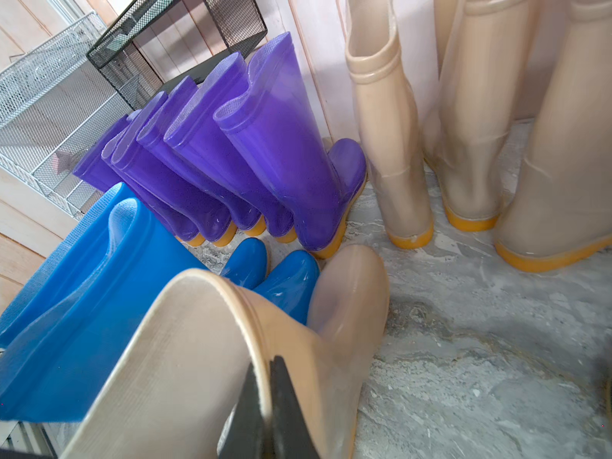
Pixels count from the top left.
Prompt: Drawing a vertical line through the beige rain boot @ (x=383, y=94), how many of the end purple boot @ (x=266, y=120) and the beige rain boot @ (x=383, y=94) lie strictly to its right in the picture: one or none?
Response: None.

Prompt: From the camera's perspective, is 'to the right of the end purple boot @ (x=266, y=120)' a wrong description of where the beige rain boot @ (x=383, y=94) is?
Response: No.

